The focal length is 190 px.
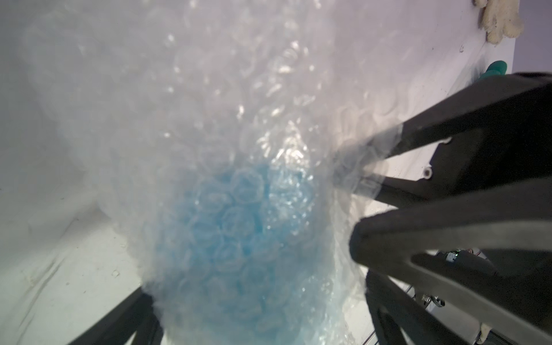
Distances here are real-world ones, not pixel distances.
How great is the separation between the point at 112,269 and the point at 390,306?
150 millimetres

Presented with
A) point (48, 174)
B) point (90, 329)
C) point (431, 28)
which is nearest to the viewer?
point (90, 329)

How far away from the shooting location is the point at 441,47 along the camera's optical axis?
0.754 feet

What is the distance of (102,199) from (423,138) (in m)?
0.166

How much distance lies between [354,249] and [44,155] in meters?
0.153

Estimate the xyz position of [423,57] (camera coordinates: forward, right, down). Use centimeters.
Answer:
(21.7, 16.9, -11.9)

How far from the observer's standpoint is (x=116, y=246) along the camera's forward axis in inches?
4.59

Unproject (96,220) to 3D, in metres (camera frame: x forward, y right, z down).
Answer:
(0.110, -0.100, 0.027)

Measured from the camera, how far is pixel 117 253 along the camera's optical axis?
0.385 feet

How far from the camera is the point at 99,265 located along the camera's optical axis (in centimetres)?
11.4

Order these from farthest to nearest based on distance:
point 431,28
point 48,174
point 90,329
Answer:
point 431,28
point 48,174
point 90,329

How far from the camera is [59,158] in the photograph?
0.320 ft

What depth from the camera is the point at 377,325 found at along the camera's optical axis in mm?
85

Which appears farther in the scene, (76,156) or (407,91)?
(407,91)

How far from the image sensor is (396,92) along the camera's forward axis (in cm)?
20.7

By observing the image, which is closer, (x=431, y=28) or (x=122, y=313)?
(x=122, y=313)

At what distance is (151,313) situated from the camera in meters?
0.078

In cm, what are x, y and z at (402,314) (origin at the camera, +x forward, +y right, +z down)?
(6.9, 4.6, 4.9)

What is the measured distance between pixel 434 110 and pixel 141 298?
145 millimetres

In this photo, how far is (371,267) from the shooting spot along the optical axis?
86 mm

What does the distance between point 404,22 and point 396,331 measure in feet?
0.796

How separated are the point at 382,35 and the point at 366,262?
0.192m
